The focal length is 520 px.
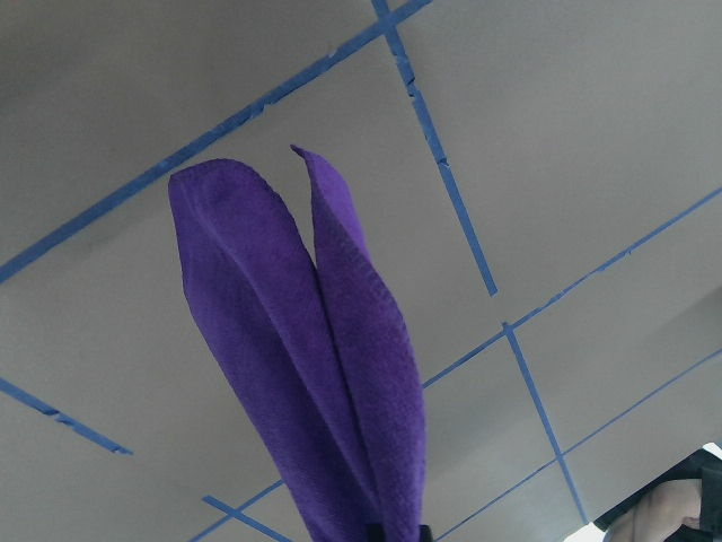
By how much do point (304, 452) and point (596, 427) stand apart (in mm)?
847

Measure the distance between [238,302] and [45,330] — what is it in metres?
0.27

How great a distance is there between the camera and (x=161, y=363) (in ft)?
1.53

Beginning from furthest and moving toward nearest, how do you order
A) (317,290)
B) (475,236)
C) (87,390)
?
(475,236) > (87,390) > (317,290)

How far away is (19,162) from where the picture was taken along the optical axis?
0.33 meters

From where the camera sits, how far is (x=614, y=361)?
0.79 metres

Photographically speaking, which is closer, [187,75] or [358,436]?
[358,436]

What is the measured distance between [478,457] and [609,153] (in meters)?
0.49

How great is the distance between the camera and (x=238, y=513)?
25.21 inches

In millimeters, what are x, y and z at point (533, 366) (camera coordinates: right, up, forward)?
(232, -125, 712)

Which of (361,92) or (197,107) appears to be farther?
(361,92)

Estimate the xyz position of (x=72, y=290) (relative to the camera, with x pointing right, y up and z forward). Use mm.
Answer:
(-217, -13, 395)

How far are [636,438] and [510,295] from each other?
0.62 m

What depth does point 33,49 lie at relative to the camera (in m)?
0.30

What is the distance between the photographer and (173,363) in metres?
0.47

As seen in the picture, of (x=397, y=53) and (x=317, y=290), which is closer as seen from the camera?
(x=317, y=290)

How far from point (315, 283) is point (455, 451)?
25.25 inches

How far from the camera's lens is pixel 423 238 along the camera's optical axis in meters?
0.50

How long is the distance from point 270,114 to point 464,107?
0.540ft

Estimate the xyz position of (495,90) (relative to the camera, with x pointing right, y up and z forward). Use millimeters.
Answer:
(113, 154, 440)

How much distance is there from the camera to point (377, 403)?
17.0 cm

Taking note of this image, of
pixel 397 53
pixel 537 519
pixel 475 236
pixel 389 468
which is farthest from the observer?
pixel 537 519

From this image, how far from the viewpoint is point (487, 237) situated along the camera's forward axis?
1.761ft
